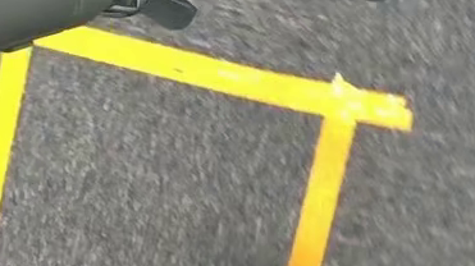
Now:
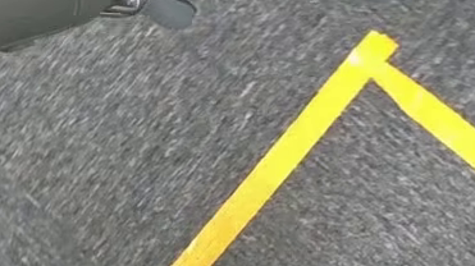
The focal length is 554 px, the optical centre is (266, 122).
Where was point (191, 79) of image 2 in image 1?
hidden
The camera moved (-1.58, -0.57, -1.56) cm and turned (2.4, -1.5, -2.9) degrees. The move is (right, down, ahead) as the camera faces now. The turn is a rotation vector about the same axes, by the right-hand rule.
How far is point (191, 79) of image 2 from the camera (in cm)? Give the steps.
Same point in image 1: hidden, so can't triangulate
Depth by eye ≈ 66.8 cm
